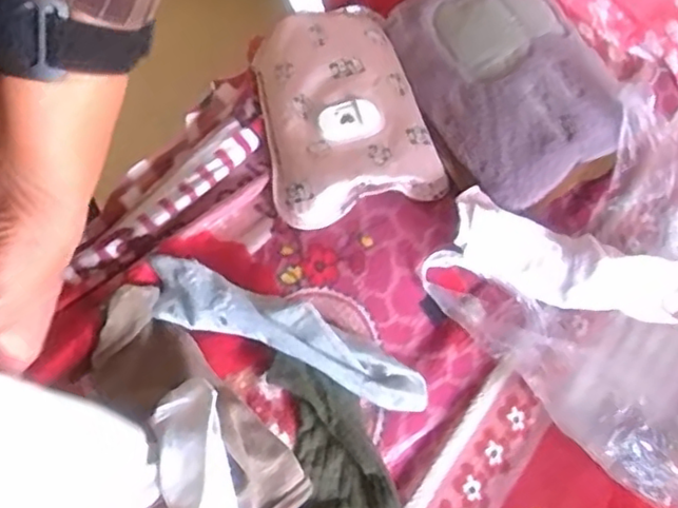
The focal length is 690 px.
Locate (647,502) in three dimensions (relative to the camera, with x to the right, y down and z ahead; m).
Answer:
(0.258, 0.207, 0.567)

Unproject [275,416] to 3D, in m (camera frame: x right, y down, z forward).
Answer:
(-0.050, 0.130, 0.549)

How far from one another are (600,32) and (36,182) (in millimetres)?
688

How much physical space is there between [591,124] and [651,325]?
189 mm

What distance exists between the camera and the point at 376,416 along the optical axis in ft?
1.848

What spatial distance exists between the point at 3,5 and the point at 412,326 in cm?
42.1

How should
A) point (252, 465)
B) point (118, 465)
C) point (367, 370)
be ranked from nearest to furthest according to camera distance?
point (118, 465)
point (252, 465)
point (367, 370)

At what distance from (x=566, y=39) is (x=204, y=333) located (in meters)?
0.443

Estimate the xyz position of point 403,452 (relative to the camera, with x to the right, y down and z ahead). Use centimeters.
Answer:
(5.4, 16.6, 57.0)

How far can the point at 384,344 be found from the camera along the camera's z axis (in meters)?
0.595

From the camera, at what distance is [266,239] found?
2.093 ft

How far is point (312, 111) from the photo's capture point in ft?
2.186

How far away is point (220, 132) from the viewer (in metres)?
0.669

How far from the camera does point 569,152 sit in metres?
0.623

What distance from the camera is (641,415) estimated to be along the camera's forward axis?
533 millimetres

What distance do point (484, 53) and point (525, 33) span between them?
0.145 feet

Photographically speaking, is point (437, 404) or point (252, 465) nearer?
point (252, 465)

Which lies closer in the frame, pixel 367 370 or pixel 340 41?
pixel 367 370

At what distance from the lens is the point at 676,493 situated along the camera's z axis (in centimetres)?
54.7

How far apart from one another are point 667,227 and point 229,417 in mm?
433

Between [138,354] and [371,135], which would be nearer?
[138,354]

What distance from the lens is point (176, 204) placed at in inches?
25.08

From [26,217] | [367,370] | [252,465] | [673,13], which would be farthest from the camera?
[673,13]
